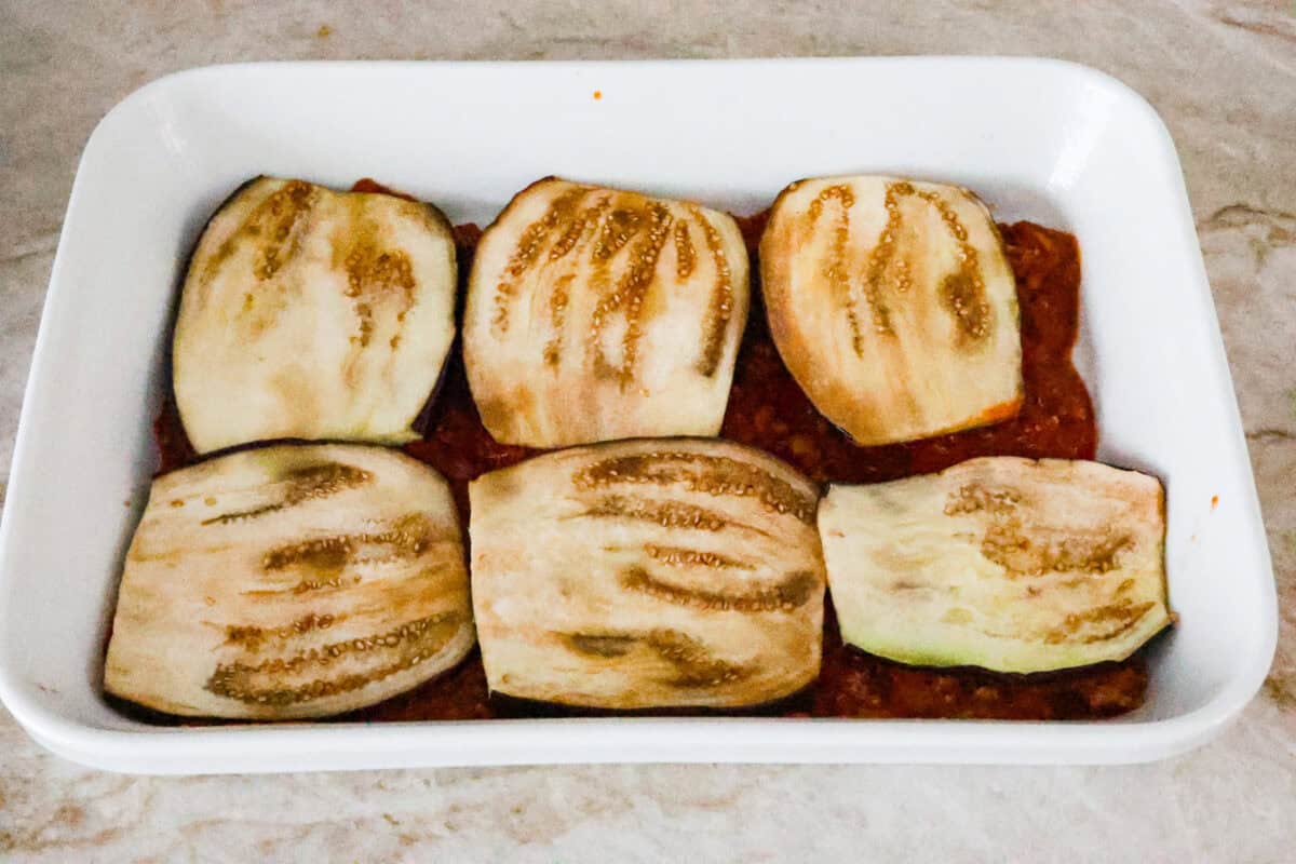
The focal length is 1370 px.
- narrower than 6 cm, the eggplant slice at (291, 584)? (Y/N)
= N
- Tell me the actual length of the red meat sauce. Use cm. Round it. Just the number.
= 31
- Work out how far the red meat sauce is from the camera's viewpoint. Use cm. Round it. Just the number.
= 45
